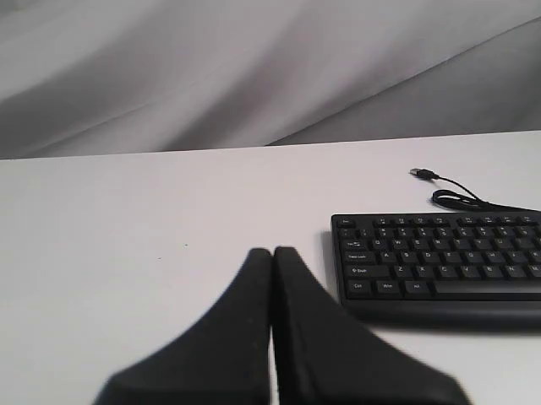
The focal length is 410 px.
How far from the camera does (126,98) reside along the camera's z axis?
74.5cm

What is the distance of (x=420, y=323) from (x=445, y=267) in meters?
0.06

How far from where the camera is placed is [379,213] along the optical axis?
17.50 inches

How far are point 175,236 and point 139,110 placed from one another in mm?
378

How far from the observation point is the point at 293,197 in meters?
0.52

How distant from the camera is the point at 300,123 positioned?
0.83m

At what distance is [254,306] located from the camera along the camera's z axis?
84mm

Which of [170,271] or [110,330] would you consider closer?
[110,330]

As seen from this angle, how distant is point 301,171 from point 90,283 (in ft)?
0.96

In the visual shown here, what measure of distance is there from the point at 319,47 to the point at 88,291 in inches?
21.30

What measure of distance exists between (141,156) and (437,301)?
0.46 m

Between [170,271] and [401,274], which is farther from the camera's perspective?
[170,271]

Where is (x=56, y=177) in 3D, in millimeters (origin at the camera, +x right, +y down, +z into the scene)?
(-299, -9, 590)

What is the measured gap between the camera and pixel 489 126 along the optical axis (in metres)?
0.86

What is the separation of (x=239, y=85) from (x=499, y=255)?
52.6cm

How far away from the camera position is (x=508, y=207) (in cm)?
46.5

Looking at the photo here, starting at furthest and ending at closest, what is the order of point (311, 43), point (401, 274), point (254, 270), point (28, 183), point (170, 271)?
point (311, 43), point (28, 183), point (170, 271), point (401, 274), point (254, 270)

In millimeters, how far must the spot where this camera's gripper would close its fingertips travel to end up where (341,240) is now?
283

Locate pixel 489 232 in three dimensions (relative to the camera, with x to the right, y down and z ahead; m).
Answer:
(0.205, 0.045, 0.390)

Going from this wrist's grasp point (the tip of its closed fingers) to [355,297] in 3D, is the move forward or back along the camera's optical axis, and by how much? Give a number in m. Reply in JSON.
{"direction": "forward", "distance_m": 0.225}

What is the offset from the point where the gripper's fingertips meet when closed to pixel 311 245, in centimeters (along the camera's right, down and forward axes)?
(4.4, 3.4, 32.4)

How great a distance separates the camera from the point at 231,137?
83.0 centimetres

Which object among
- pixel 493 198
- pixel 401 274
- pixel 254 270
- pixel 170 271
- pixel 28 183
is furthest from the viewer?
pixel 28 183

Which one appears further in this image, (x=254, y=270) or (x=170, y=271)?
(x=170, y=271)

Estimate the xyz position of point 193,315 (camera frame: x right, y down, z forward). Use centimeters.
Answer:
(-6.7, 11.8, 37.2)

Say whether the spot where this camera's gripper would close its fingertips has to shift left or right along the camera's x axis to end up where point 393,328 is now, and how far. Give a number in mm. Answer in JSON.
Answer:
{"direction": "right", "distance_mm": 101}

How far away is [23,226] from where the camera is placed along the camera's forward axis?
49.7 centimetres
